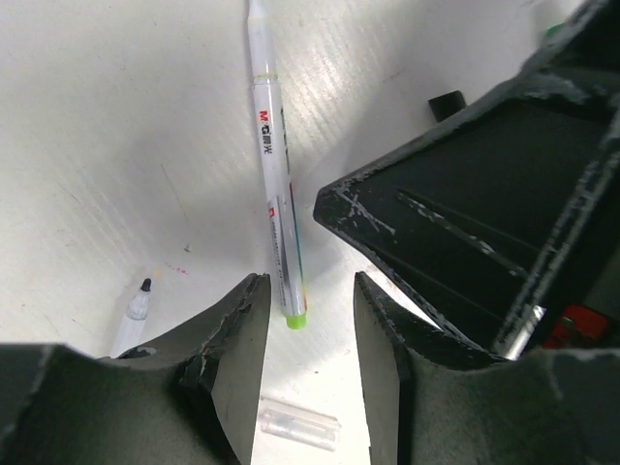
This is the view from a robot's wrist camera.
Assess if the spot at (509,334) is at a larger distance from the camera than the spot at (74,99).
nope
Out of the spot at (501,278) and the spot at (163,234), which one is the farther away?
spot at (163,234)
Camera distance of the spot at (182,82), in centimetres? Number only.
13.5
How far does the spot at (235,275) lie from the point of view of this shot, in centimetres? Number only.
16.2
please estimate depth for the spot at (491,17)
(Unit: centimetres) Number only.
14.4
